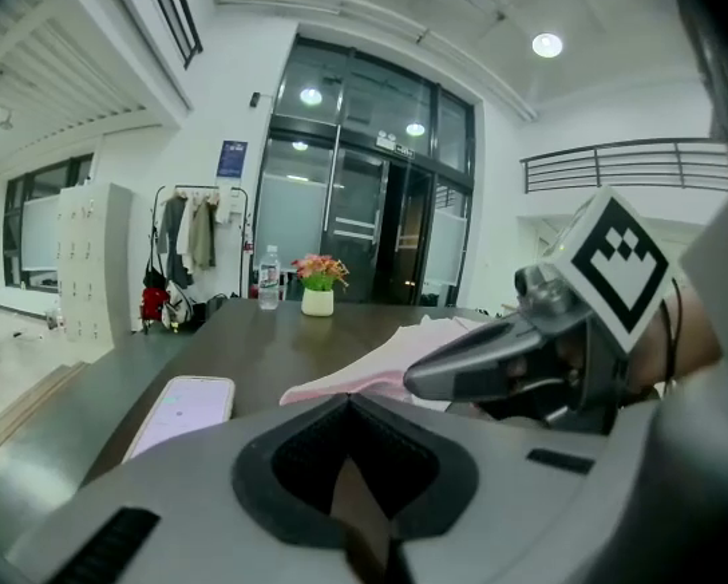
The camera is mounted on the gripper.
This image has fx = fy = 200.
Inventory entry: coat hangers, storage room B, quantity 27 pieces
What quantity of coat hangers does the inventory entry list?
27 pieces
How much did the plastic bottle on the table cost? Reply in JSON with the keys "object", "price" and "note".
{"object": "plastic bottle", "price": null, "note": "The price can't be told from the photo."}
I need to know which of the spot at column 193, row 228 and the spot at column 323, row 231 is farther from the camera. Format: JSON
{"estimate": "spot at column 323, row 231"}
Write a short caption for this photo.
A gripper's view of a dark table in a bright, high-ceilinged room with tall glass doors.
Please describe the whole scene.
A dark table holds a phone, a pink cloth, a clear bottle and a pot of flowers, with gripper parts filling the foreground. Behind it are tall dark-framed glass doors, a rack of hanging clothes and a block of pale lockers. The room has white walls, round ceiling lights and a railing higher up on the right.
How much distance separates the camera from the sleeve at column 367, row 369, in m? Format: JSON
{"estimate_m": 0.34}
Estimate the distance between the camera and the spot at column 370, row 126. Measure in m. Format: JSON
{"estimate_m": 2.56}
